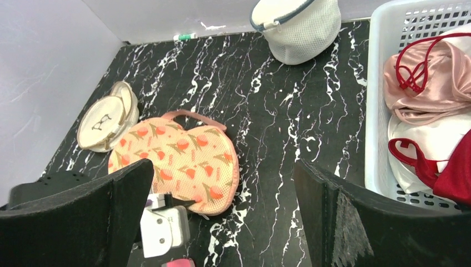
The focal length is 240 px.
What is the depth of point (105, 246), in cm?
9.1
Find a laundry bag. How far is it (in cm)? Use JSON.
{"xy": [298, 23], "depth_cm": 44.1}
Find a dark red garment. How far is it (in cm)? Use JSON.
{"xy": [450, 183], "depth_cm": 27.4}
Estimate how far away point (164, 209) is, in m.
0.256
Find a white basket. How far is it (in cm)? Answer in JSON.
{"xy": [407, 20], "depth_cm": 39.1}
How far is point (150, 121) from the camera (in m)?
0.530
